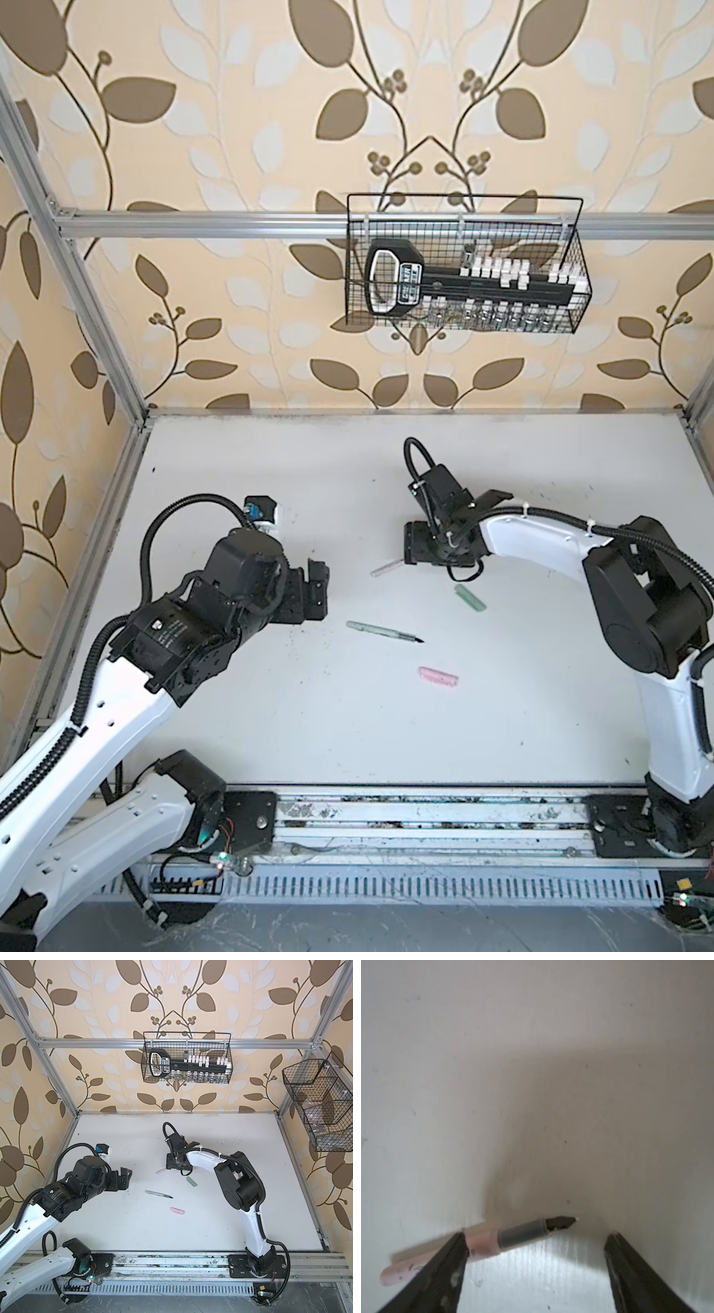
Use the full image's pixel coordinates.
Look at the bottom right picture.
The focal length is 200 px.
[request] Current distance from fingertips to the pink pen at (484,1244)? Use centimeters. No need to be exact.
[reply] Right now, the pink pen at (484,1244) is 3 cm from the gripper tips.
